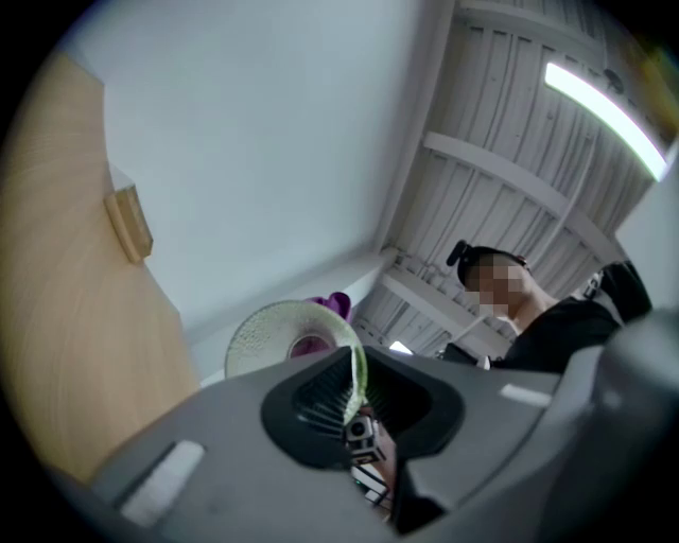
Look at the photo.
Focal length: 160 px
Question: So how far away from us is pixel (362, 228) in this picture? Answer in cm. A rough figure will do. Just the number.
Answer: 138

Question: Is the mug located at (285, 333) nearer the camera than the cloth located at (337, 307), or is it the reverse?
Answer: mug

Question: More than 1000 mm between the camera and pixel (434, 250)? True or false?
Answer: True

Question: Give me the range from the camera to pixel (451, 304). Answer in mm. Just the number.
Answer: 1618

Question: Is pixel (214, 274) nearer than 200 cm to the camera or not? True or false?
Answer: True

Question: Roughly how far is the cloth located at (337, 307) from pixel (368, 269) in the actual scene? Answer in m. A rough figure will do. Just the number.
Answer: 1.36

